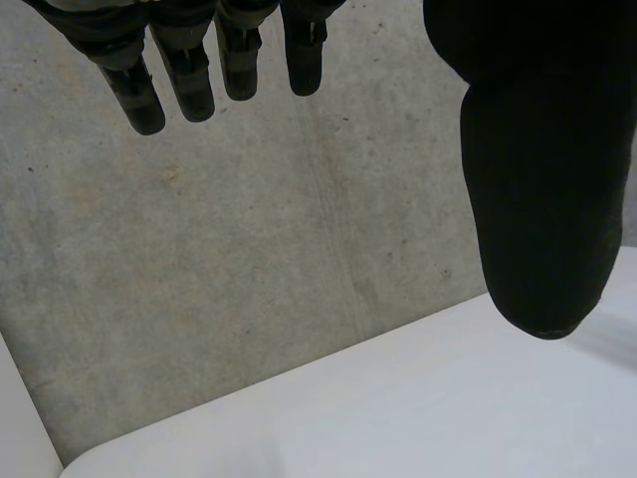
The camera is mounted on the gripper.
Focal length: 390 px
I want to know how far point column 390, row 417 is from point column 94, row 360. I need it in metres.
approximately 0.498 metres

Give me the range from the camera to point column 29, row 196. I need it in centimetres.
approximately 60.3 centimetres

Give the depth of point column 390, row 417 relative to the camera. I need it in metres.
approximately 0.585 metres

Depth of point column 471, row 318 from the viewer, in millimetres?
approximately 773 millimetres

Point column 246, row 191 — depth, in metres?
approximately 0.691 metres

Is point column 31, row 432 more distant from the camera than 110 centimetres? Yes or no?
no

